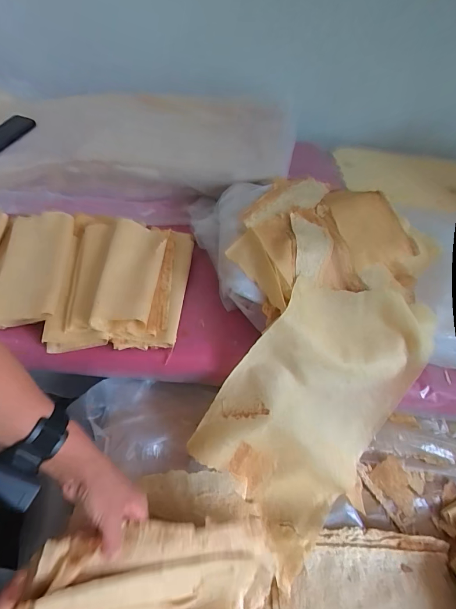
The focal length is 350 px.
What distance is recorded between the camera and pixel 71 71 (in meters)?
1.176

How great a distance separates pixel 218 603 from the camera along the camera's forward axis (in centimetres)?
45.4

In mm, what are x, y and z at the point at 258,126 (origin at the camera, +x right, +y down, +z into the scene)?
(72, -417, 815)

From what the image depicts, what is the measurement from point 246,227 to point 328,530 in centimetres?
52.8

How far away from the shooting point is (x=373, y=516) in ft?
1.928

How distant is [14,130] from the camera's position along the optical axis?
85.9 centimetres

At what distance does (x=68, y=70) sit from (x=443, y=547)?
158.0 cm

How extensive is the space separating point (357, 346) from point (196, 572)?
0.398 metres

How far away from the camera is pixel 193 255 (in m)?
0.742

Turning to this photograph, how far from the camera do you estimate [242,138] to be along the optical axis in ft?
2.695

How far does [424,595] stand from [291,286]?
505 mm

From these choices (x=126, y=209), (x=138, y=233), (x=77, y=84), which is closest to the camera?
(x=138, y=233)

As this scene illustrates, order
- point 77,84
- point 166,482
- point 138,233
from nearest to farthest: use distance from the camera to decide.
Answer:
point 166,482 < point 138,233 < point 77,84

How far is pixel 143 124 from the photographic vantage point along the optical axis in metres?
0.816

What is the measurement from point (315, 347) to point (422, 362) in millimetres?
183

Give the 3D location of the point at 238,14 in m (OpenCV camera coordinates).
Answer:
(0.021, -0.561, 0.674)

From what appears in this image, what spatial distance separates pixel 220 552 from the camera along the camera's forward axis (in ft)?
1.455

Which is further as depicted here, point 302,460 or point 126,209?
point 126,209

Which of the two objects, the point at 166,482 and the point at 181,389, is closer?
the point at 166,482

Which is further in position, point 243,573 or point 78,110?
point 78,110

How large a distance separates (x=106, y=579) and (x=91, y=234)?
1.853 ft

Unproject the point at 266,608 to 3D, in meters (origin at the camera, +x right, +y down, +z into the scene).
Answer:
(0.057, 0.444, 0.508)

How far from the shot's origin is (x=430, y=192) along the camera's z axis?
3.072 feet
